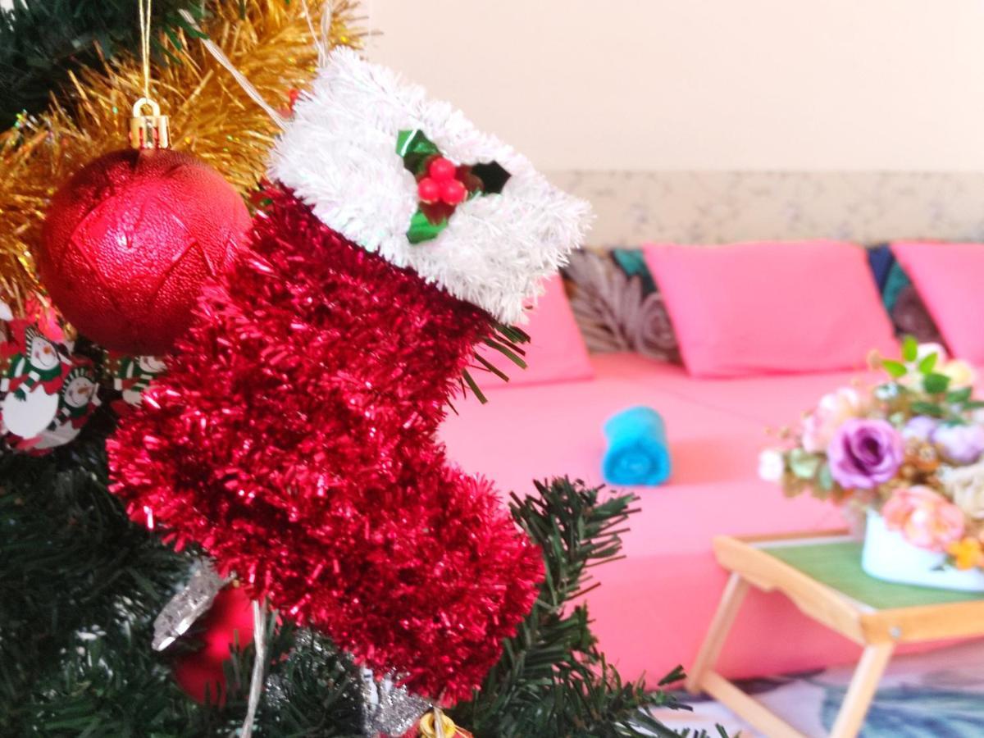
Measure the width of the red tinsel stocking seen at (334, 454) from the image. Measure in millimeters. Roughly is fine. Leave out the unit.
Answer: 145
width of the red ornament ball seen at (138, 245) in millimeters? Roughly is fine. Leave out the unit.
Answer: 84
How far from the camera would you say the red ornament ball seen at (138, 245) is in millimeters? Roughly is fine. Leave out the unit.
Answer: 572
